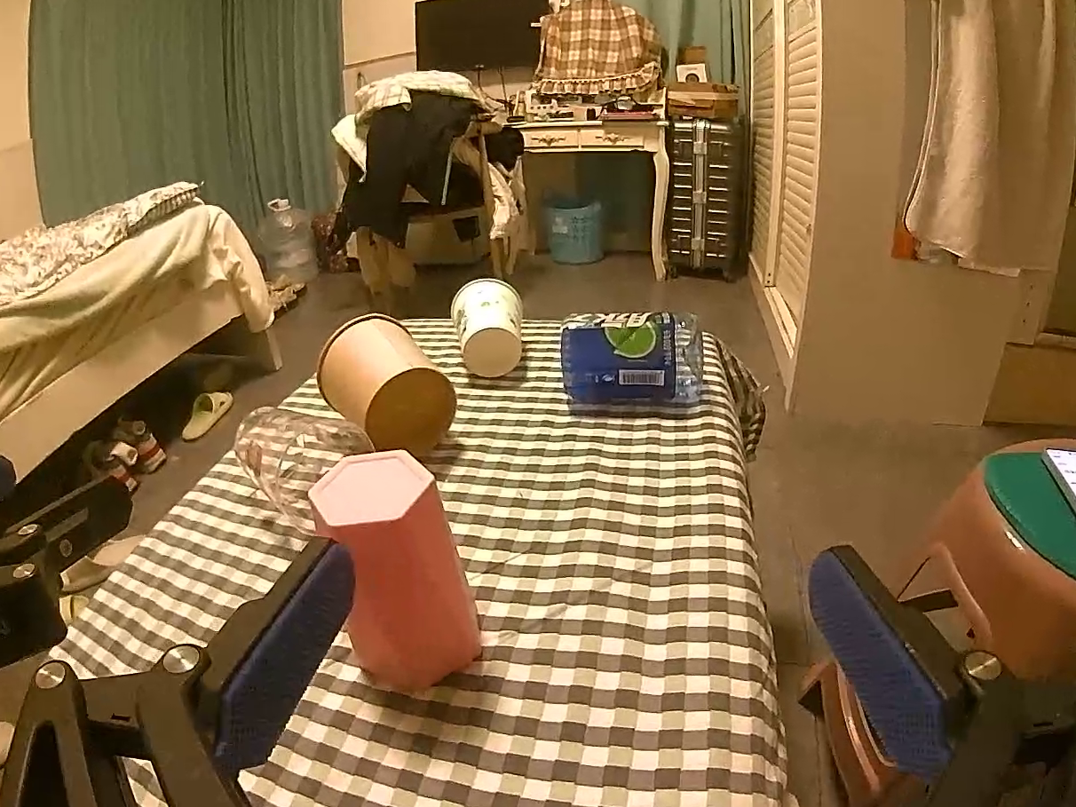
Question: Suppose someone stood far beyond both objects, looking straight back toward the camera. Which would be nearer to them, the white paper cup at pixel (487,309) or the pink hexagonal cup at pixel (414,626)?
Answer: The white paper cup

Question: A helper must lay a rope straight from the camera to one object. Which requires the longest rope, the white paper cup at pixel (487,309) or the pink hexagonal cup at pixel (414,626)?
Answer: The white paper cup

Question: Were the photo printed and hung upside down on a wall, which of the pink hexagonal cup at pixel (414,626) or the white paper cup at pixel (487,309) would be seen nearer the ceiling?
Answer: The pink hexagonal cup

